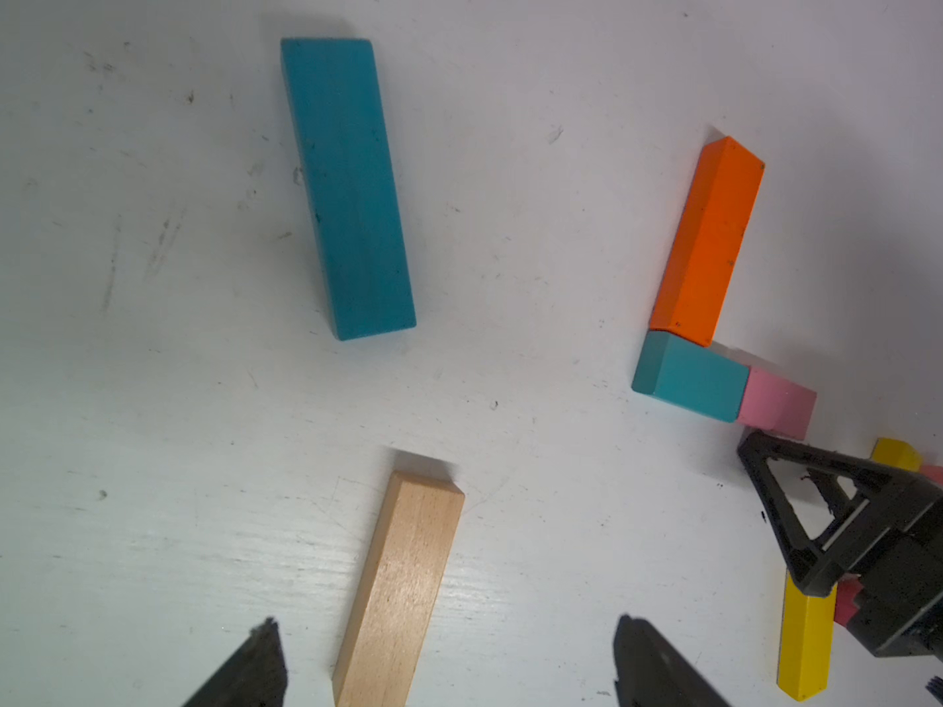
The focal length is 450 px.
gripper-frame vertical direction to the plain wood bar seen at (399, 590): down
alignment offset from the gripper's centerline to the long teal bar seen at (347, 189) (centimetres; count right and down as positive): (-4, -8)
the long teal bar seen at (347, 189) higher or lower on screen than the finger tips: higher
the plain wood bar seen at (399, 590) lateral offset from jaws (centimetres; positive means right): -2
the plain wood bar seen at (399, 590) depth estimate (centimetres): 18
